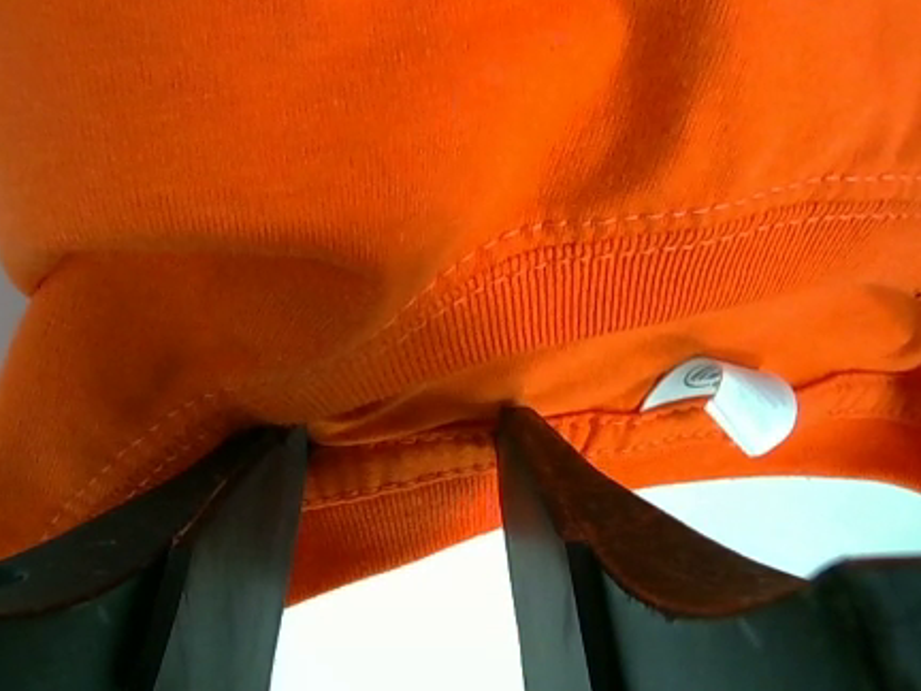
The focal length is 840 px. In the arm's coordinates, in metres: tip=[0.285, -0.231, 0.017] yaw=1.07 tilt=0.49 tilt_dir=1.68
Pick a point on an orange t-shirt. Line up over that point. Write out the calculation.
Orange t-shirt: pixel (391, 124)
Spot straight below the gripper: (391, 420)
Gap right in the picture ≈ -0.004 m
Gap up in the picture ≈ 0.062 m
Picture right, in the arm's axes = (cos(yaw), sin(yaw)) = (cos(1.07), sin(1.07)) = (0.480, 0.877)
Picture up, in the arm's axes = (-sin(yaw), cos(yaw)) = (-0.877, 0.480)
Move = gap right × picture right + gap up × picture up = -0.004 × (0.480, 0.877) + 0.062 × (-0.877, 0.480) = (-0.056, 0.026) m
New position = tip + move = (0.285, -0.231) + (-0.056, 0.026) = (0.229, -0.205) m
Distance to move = √((-0.056)² + 0.026²) = 0.062 m
Lined up before moving (within 0.02 m)? 0.062 ≥ 0.02, so no
